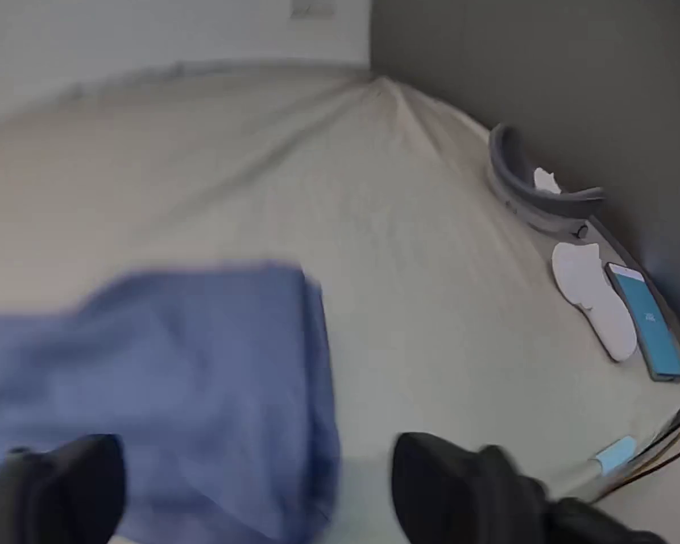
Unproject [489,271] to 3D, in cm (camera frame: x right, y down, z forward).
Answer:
(14.3, -0.2, 29.3)

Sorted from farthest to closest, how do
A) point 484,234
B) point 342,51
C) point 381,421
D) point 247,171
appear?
point 342,51 → point 247,171 → point 484,234 → point 381,421

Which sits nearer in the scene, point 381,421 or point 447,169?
point 381,421

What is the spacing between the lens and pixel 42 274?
0.812 feet

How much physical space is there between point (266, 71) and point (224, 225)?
103.0cm

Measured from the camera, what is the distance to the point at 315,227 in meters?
0.32

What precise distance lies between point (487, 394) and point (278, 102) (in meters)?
0.71

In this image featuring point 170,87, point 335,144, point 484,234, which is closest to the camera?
point 484,234

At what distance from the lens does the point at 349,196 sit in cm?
36.2

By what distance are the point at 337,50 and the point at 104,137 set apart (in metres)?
1.04

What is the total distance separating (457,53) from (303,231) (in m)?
0.65

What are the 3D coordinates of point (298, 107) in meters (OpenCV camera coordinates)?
(-0.074, -0.356, 0.641)

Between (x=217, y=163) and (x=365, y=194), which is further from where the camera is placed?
(x=217, y=163)

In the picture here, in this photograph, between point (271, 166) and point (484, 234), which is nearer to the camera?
point (484, 234)

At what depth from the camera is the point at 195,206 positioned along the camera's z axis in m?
0.34

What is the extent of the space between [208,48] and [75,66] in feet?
1.98

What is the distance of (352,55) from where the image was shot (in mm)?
1213

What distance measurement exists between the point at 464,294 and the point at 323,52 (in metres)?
1.32

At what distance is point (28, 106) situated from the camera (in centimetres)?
87.3

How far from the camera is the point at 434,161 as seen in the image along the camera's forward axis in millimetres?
457

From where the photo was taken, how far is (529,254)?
32.0cm

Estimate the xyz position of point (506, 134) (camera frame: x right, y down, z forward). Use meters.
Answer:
(0.249, -0.195, 0.413)

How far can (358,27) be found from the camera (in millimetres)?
1130
